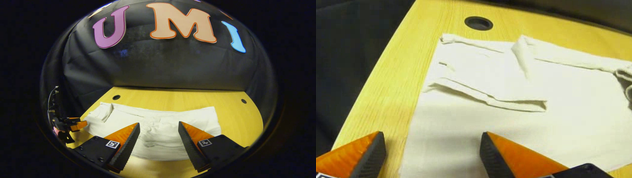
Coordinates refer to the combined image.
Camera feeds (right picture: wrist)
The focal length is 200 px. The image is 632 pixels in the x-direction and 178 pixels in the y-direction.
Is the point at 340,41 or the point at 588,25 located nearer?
the point at 340,41

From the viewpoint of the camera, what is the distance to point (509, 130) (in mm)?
191

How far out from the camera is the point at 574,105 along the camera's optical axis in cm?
23.5

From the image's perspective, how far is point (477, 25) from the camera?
33.5 centimetres

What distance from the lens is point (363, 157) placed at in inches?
4.01

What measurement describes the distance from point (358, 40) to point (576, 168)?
1.576 ft

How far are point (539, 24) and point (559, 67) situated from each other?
0.165 m

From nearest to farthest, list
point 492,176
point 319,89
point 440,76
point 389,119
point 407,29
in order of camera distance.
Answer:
1. point 492,176
2. point 389,119
3. point 440,76
4. point 407,29
5. point 319,89

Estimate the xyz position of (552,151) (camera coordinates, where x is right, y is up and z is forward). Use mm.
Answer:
(84, -76, 182)

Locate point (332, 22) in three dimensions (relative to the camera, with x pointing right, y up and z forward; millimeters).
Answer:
(-314, 159, 320)

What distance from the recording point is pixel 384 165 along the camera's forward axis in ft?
0.464

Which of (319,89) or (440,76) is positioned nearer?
(440,76)

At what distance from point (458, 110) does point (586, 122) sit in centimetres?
16.6

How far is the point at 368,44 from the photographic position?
40.5cm

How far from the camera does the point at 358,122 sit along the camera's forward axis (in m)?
0.161

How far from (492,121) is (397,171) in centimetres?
10.6

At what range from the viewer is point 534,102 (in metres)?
0.219

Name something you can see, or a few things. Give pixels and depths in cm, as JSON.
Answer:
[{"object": "table", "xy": [389, 90], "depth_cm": 19.9}, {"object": "trousers", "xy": [533, 107], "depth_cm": 21.4}]
